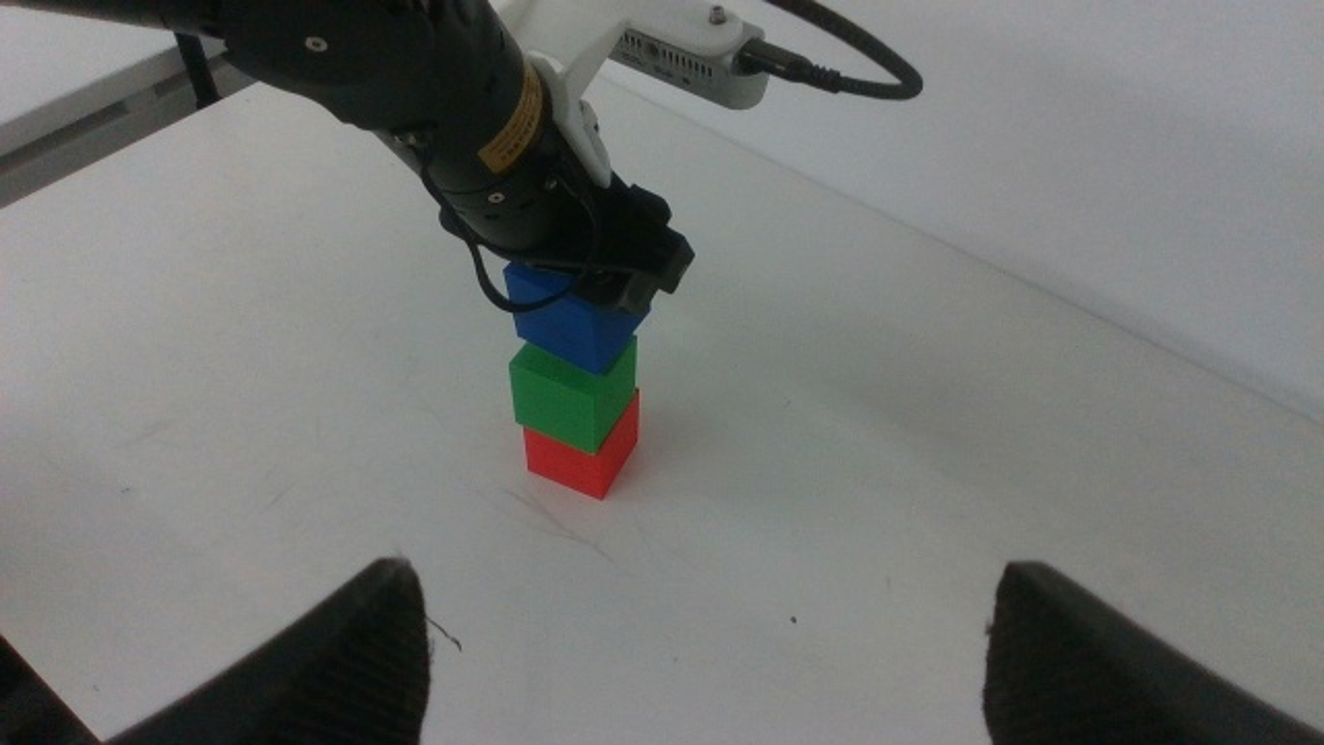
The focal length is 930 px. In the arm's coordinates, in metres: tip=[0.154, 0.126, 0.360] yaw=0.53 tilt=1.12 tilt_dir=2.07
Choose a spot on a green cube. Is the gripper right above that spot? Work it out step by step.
Green cube: pixel (572, 402)
Going straight down, the gripper lands: below the image
Offset right in the image: about -0.039 m
Offset up in the image: about 0.268 m
Image right, in the arm's axes = (cos(yaw), sin(yaw)) = (cos(0.53), sin(0.53)) = (0.863, 0.506)
Image up, in the arm's axes = (-sin(yaw), cos(yaw)) = (-0.506, 0.863)
Move = offset right * image right + offset up * image up = -0.039 * (0.863, 0.506) + 0.268 * (-0.506, 0.863) = (-0.169, 0.212) m
New position = tip + move = (0.154, 0.126) + (-0.169, 0.212) = (-0.015, 0.338) m
Length of the move = sqrt((-0.169)^2 + 0.212^2) = 0.271 m
Lined up (within 0.02 m)? 0.271 >= 0.02, so no
